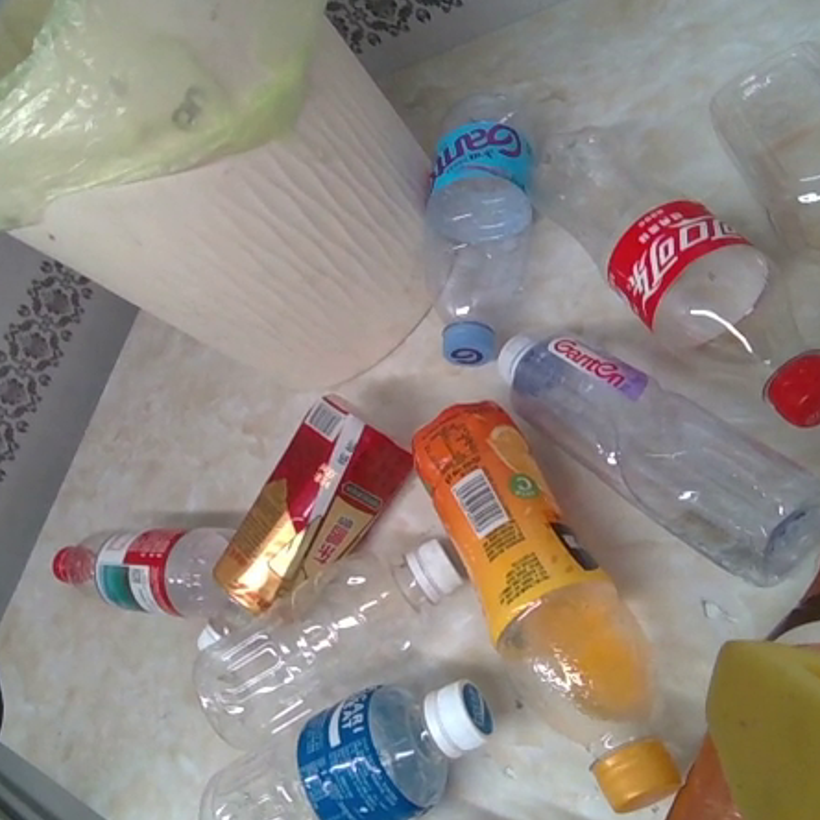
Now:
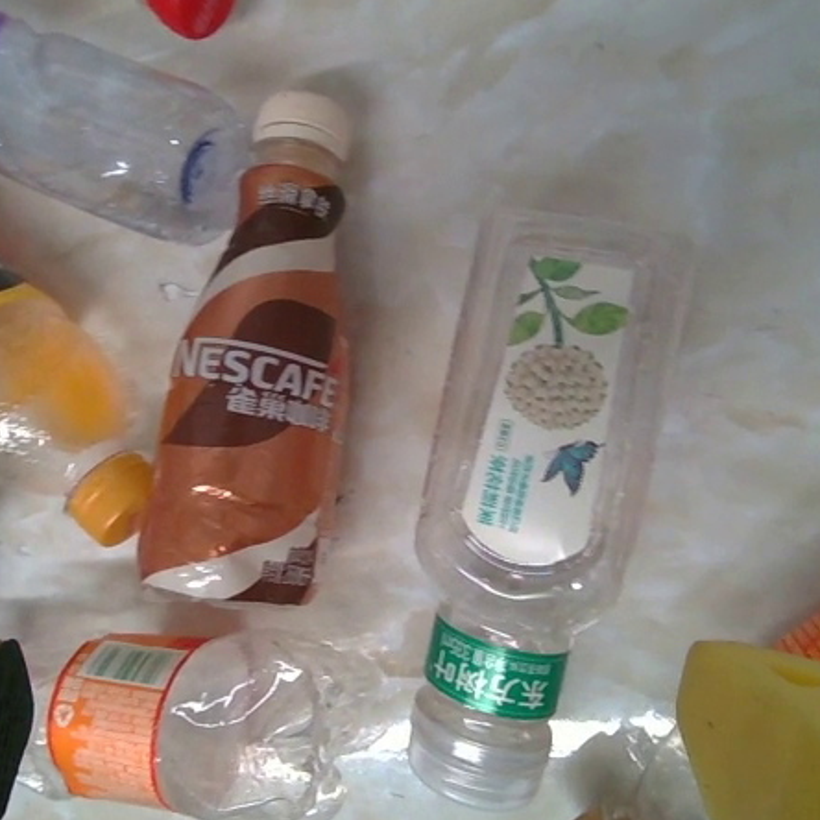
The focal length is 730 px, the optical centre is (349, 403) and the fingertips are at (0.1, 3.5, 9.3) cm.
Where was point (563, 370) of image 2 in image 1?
out of view
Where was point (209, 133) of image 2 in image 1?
[807, 509]
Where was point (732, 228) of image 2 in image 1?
out of view
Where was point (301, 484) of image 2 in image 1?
out of view
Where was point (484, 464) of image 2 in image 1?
out of view
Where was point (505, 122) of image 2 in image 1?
out of view
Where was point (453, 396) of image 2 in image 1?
out of view
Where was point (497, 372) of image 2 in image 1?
out of view
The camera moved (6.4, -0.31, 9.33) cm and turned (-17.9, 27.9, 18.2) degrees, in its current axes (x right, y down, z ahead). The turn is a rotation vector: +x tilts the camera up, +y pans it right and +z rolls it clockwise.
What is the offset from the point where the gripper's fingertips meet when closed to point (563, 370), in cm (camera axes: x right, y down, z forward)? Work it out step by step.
In image 1: out of view, so can't triangulate
Depth by eye ≈ 18.0 cm
Right of the camera = (x - centre x) * depth / focal length = (563 - 349) * 18.0 / 730 = 5.3 cm
Down from the camera = (y - centre y) * depth / focal length = (370 - 403) * 18.0 / 730 = -0.8 cm
Offset = (right, down, depth) - fingertips = (5.3, -0.8, 18.0) - (0.1, 3.5, 9.3) = (5.2, -4.3, 8.7) cm
Between the fingers? no
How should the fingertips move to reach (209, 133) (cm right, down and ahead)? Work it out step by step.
In image 1: (807, 509)
Lens distortion: small
With the camera's turn undone = (807, 509) rotated by (17.9, -27.9, -18.2) degrees = (385, 202)
Shift in x = 385 - 209 = 176 px
Pixels from centre = 385 - 349 = 36 px
Depth = (focal length * move right - pixels from centre * move ahead) / shift = (730 * 6.4 - 36 * 9.33) / 176 = (4672 - 335.88) / 176 = 4336.12 / 176 = 24.6 cm
Right of the camera = (x - centre x) * depth / focal length = (209 - 349) * 24.6 / 730 = -4.7 cm
Down from the camera = (y - centre y) * depth / focal length = (133 - 403) * 24.6 / 730 = -9.1 cm
Offset = (right, down, depth) - fingertips = (-4.7, -9.1, 24.6) - (0.1, 3.5, 9.3) = (-4.8, -12.6, 15.3) cm
Between the fingers? no
